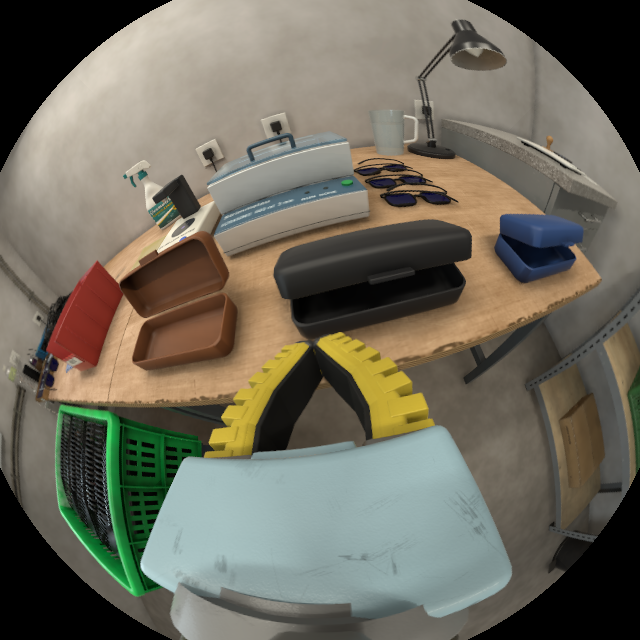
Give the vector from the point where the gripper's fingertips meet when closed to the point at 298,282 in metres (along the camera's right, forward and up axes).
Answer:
(-0.015, 0.015, 0.053)

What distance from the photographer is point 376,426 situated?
0.061 metres

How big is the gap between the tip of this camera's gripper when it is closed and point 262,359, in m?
0.092

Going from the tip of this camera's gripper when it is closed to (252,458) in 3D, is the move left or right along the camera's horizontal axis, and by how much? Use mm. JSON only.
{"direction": "left", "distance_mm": 19}

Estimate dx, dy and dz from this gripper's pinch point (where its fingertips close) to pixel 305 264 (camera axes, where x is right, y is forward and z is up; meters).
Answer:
(-0.009, 0.010, 0.065)

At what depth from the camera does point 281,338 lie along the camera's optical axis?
21.7cm

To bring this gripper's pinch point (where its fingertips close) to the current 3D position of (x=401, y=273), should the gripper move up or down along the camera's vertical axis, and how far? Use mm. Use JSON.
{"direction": "up", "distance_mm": 59}

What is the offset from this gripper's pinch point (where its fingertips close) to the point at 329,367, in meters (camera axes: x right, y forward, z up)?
(0.006, -0.025, 0.000)

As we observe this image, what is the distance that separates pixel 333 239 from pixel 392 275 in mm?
72

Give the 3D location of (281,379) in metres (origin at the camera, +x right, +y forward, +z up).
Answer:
(-0.019, 0.103, -0.030)

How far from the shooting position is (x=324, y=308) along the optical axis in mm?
222

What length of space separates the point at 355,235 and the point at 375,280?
6.0cm

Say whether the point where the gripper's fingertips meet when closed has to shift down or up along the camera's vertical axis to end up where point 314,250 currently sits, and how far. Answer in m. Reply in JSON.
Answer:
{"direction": "up", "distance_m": 0.083}

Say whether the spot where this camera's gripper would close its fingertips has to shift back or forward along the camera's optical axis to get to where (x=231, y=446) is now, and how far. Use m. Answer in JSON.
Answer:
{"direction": "back", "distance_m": 0.074}

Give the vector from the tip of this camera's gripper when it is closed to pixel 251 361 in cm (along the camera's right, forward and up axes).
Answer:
(-7.0, 7.2, -1.8)

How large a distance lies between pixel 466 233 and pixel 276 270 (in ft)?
0.520

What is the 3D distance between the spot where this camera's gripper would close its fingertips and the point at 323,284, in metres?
0.054

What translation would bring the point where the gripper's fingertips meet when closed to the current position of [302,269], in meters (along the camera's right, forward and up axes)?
(-0.012, 0.011, 0.061)

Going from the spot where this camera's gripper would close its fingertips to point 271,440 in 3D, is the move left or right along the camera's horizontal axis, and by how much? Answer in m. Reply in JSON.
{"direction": "left", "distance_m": 0.020}

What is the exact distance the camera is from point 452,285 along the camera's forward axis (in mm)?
198
